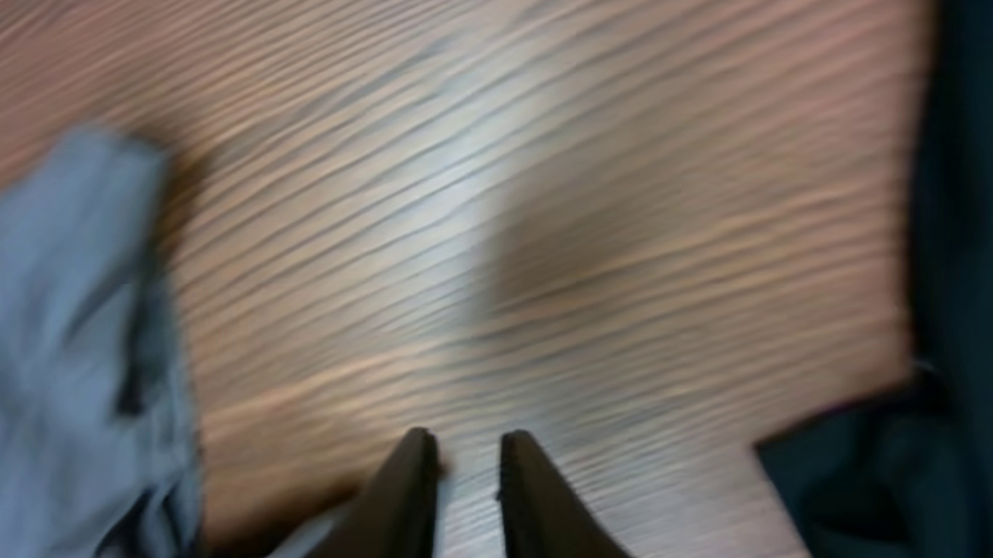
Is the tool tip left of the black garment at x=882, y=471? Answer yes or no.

yes

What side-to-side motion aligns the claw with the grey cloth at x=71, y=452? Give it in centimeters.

21.1cm left

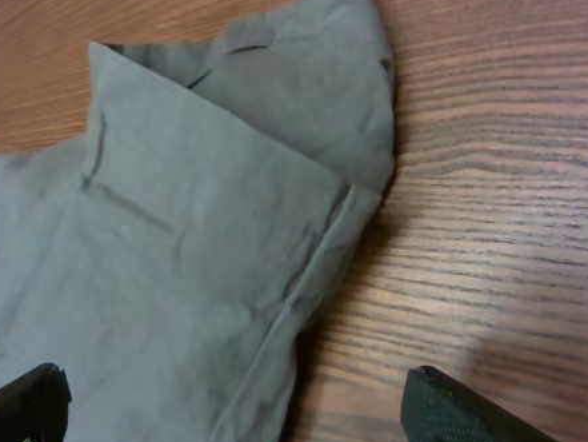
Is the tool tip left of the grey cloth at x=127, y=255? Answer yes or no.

no

